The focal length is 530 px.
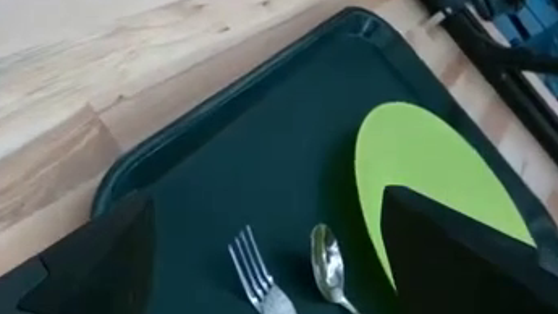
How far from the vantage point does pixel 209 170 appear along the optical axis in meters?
0.346

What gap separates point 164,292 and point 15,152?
109 millimetres

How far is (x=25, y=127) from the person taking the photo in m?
0.275

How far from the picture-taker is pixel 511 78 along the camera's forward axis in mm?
758

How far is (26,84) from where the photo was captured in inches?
11.25

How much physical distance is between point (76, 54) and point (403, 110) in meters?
0.306

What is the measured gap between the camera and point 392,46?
576 millimetres

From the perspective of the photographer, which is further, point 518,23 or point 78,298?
point 518,23

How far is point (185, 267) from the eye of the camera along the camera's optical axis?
300mm

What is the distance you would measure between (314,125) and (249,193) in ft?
0.360

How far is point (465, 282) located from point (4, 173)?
9.54 inches

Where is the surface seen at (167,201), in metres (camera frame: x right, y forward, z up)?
(-0.067, 0.312, -0.026)

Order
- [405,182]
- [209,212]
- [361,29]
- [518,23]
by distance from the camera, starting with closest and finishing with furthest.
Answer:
[209,212] < [405,182] < [361,29] < [518,23]

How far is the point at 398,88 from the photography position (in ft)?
1.862

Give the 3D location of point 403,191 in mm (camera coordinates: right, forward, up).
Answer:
(24, 106, -7)

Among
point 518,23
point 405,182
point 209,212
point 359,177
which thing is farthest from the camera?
point 518,23

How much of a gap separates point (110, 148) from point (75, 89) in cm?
4.3

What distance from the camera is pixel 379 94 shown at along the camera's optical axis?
53.5 cm

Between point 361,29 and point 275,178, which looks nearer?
point 275,178

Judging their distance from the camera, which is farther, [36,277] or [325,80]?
[325,80]

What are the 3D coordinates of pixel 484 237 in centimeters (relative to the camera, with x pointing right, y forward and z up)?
(3.1, 8.5, -1.2)

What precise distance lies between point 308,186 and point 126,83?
6.09 inches

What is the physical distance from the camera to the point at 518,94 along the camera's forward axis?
0.749 m
